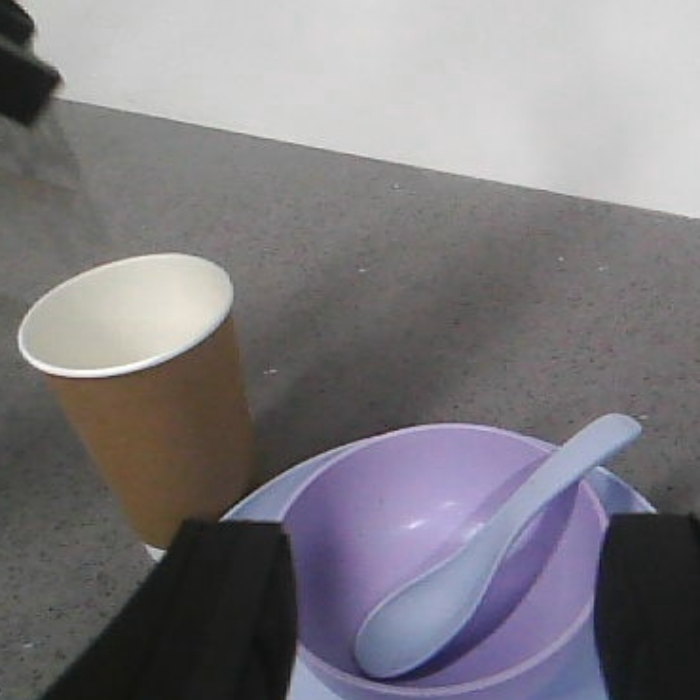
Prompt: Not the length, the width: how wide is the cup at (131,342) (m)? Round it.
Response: approx. 0.07 metres

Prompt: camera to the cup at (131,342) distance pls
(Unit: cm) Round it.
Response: approx. 44 centimetres

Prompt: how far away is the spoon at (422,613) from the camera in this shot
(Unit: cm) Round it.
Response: approx. 39 centimetres

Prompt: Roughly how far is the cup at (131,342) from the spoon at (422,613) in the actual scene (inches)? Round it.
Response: approx. 7 inches

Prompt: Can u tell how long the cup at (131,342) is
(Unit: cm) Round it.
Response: approx. 12 centimetres

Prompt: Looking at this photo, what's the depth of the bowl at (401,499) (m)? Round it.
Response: approx. 0.42 metres

